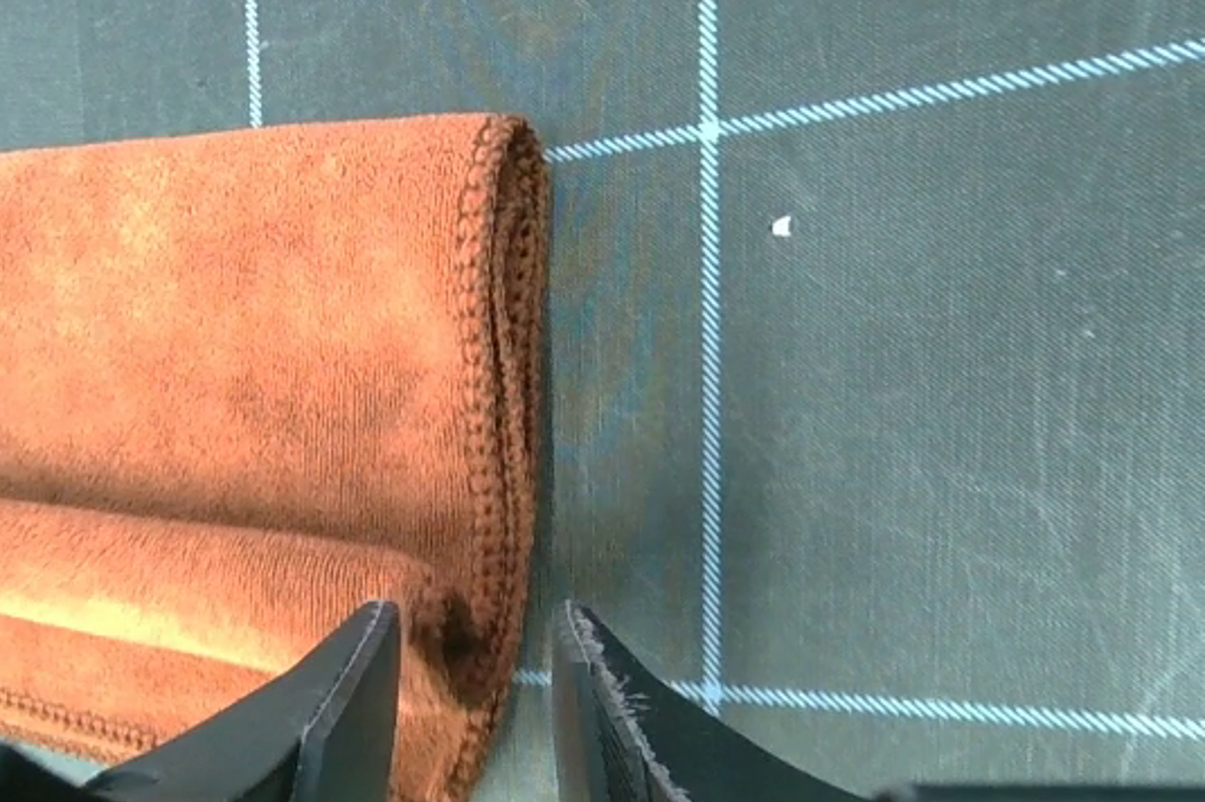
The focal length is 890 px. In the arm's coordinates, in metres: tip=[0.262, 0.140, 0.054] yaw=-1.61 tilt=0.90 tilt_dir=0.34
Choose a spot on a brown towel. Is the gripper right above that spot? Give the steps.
Brown towel: pixel (127, 408)
Spot straight below the gripper: (542, 607)
Offset right in the image ≈ -0.103 m
Offset up in the image ≈ 0.041 m
Image right, in the arm's axes = (cos(yaw), sin(yaw)) = (cos(-1.61), sin(-1.61)) = (-0.039, -0.999)
Image up, in the arm's axes = (-sin(yaw), cos(yaw)) = (0.999, -0.039)
Move = offset right × image right + offset up × image up = -0.103 × (-0.039, -0.999) + 0.041 × (0.999, -0.039) = (0.045, 0.101) m
Goal = tip + move = (0.262, 0.140) + (0.045, 0.101) = (0.307, 0.241) m
Distance to move = √(0.045² + 0.101²) = 0.111 m
Lined up (within 0.02 m)? 0.111 ≥ 0.02, so no
